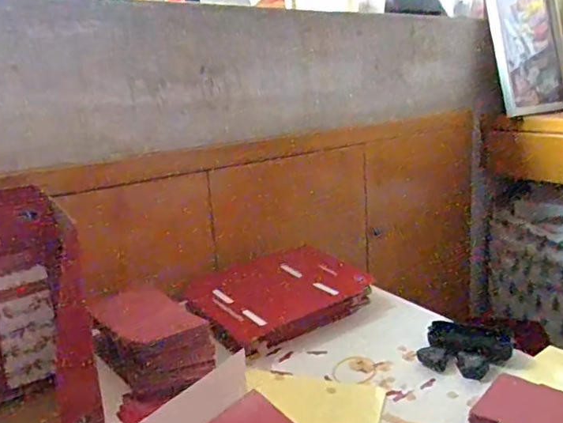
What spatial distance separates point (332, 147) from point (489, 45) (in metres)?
0.611

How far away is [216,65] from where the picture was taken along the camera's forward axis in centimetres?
89.6

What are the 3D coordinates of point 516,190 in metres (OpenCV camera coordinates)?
(0.651, -0.059, 1.341)

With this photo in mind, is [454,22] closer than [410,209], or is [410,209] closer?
[454,22]

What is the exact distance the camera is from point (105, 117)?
0.807 metres

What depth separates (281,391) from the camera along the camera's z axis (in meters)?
0.623

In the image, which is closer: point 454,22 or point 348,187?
point 348,187

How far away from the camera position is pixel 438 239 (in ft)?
4.775

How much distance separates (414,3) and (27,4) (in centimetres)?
98.4

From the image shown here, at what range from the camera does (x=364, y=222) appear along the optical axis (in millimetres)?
1123

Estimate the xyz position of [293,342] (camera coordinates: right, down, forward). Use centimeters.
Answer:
(1.8, 19.3, 74.8)

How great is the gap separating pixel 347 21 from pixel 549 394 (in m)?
0.807

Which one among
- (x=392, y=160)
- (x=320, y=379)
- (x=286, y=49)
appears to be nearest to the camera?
(x=320, y=379)

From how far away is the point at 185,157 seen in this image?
900mm

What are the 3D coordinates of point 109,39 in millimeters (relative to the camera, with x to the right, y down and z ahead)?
(-262, -263, 769)

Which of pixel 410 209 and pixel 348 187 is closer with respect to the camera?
pixel 348 187

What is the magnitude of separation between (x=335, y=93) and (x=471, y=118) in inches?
19.11

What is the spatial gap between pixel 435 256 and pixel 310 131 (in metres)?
0.649

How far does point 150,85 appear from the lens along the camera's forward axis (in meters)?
0.831

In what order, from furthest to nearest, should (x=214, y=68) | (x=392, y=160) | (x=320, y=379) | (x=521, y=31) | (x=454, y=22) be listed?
1. (x=521, y=31)
2. (x=392, y=160)
3. (x=454, y=22)
4. (x=214, y=68)
5. (x=320, y=379)

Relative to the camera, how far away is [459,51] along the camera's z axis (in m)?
1.276

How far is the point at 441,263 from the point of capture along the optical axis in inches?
57.39

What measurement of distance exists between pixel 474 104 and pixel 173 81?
0.873 metres
